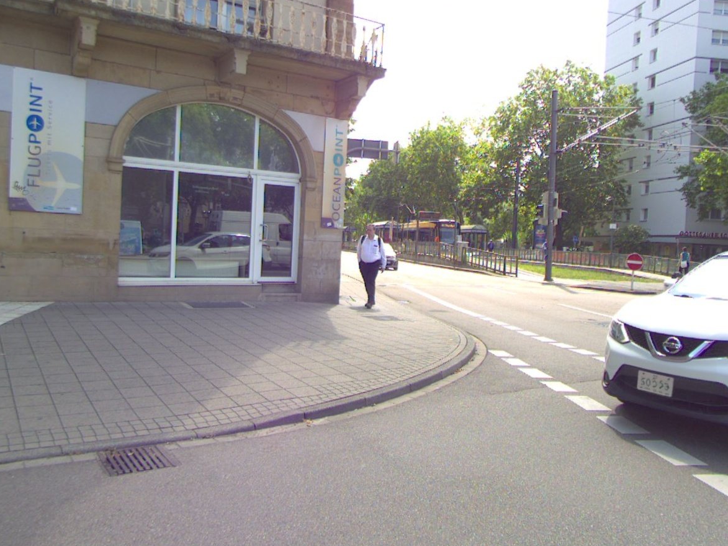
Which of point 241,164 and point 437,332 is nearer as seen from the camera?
point 437,332

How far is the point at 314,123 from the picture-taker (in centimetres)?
1246

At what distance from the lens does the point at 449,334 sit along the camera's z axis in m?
9.52

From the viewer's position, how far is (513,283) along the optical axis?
73.5 ft

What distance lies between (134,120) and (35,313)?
12.8ft

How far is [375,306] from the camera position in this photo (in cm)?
1280

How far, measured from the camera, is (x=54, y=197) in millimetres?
9853

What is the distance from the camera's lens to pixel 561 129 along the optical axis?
214 feet

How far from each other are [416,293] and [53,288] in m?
10.7

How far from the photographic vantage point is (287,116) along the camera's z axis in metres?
12.1

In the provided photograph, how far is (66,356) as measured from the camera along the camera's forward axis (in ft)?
21.1

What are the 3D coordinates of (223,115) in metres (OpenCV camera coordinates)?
(-2.73, -2.93, 11.62)

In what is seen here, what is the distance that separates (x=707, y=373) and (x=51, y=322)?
7.50m

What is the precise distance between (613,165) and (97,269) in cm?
7031

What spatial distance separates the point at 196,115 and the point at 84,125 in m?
2.07

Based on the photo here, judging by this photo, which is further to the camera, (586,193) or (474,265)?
(586,193)

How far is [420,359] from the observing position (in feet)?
24.8

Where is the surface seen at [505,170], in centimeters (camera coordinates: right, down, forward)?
(1663, -1160, 7314)

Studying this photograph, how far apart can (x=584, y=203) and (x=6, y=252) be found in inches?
2777

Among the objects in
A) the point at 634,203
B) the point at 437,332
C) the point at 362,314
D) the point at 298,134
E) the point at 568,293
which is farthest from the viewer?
the point at 634,203

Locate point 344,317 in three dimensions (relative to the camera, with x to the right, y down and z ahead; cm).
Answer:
(-34, 74, 1046)

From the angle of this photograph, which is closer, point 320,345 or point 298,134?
point 320,345

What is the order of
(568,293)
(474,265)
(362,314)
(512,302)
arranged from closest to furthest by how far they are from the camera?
1. (362,314)
2. (512,302)
3. (568,293)
4. (474,265)
